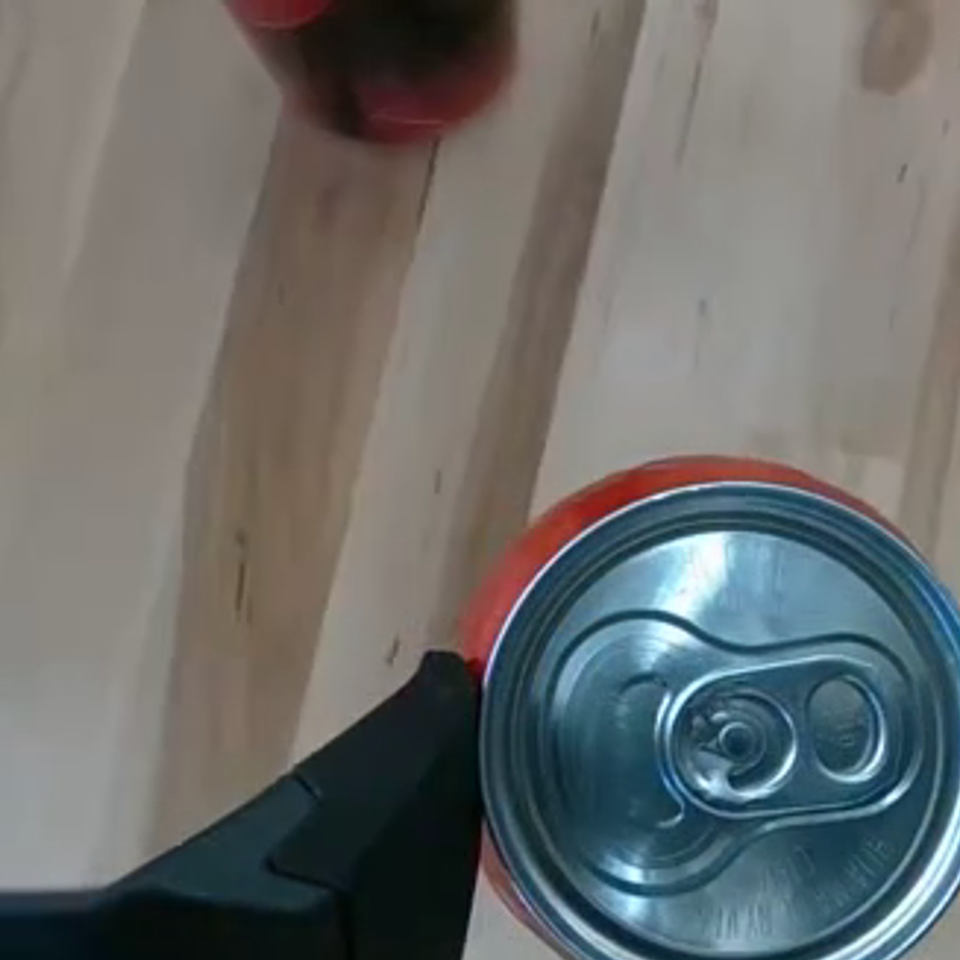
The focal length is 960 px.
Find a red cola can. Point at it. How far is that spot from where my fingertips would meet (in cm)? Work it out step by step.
Where the fingertips would meet: pixel (698, 702), depth ≈ 11.0 cm
Red cola can: pixel (391, 68), depth ≈ 21.1 cm
Ahead = object depth - fingertip depth = 21.1 - 11.0 = 10.1 cm
Right of the fingertips ≈ -5.9 cm
Down from the fingertips ≈ -12.3 cm
Straight-line distance = √(ahead² + right² + down²) = √(10.1² + (-5.9)² + (-12.3)²) = 17.0 cm
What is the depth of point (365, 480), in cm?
24.0
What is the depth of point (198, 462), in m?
0.242
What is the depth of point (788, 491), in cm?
9.7
